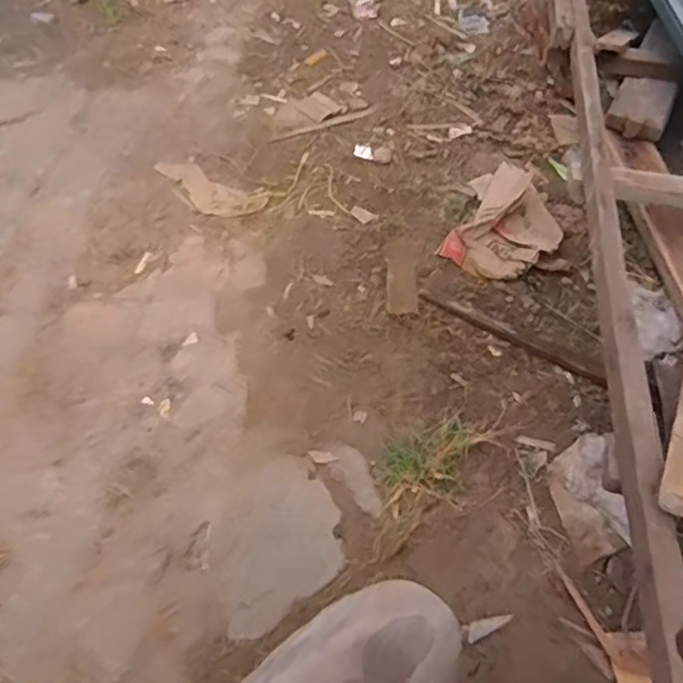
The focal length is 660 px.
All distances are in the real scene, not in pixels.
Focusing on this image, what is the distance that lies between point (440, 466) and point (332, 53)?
1.23 metres

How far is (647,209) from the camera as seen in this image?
1263 millimetres

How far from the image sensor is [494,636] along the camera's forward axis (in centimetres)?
91.9

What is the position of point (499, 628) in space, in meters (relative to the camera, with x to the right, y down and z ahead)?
(0.221, 0.391, 0.921)

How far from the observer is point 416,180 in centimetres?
143.8

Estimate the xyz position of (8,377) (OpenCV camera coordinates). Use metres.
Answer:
(-0.550, 0.054, 1.195)

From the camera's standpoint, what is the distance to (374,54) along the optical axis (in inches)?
68.73

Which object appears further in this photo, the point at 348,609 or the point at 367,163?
the point at 367,163

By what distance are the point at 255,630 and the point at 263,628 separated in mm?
10

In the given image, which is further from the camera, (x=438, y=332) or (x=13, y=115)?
(x=13, y=115)

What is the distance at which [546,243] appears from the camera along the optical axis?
1.24 metres

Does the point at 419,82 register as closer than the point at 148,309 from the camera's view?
No

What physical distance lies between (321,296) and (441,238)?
0.28 metres

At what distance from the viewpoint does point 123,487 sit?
1.06 meters

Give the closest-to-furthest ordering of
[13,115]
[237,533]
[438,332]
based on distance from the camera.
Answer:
[237,533] → [438,332] → [13,115]

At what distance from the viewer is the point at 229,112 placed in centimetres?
160.2

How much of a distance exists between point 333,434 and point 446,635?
1.552ft

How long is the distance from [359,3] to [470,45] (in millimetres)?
389

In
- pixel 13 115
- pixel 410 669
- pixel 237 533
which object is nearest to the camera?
pixel 410 669

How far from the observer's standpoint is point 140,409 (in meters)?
1.14

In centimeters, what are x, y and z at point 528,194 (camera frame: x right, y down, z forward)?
(39.0, -30.6, 130.5)

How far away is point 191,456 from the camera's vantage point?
1.08 m

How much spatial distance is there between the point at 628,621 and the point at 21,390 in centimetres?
101.0
